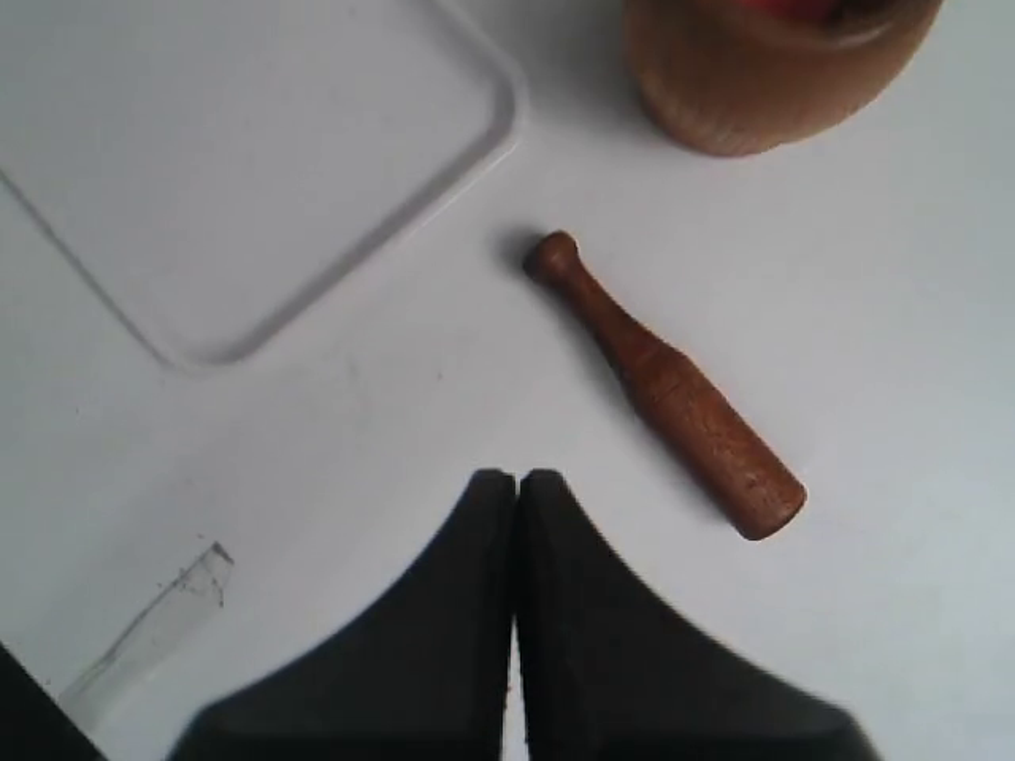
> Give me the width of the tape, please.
0.8 inches
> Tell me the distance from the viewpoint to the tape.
12.8 inches
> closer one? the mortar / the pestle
the mortar
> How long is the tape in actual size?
3.6 inches
